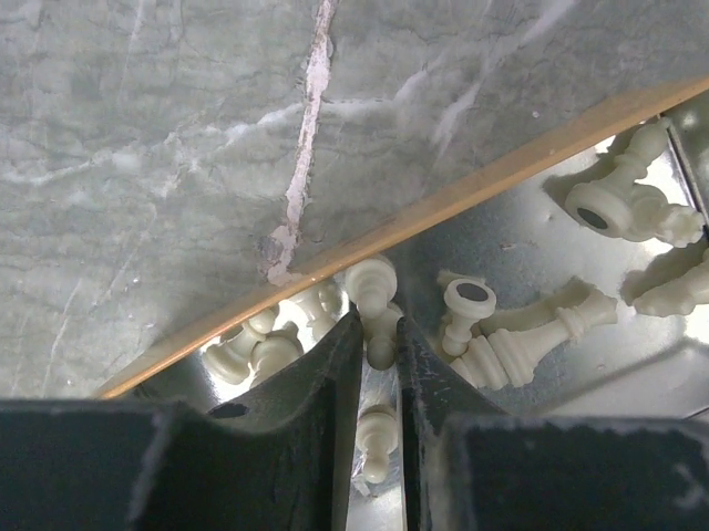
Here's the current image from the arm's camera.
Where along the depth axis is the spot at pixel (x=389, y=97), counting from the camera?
14.3 centimeters
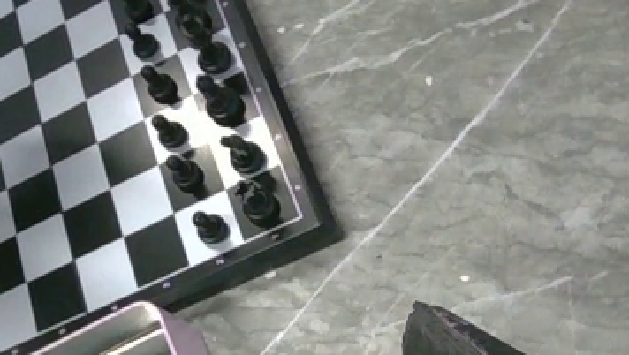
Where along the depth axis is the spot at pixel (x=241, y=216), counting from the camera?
39.8 centimeters
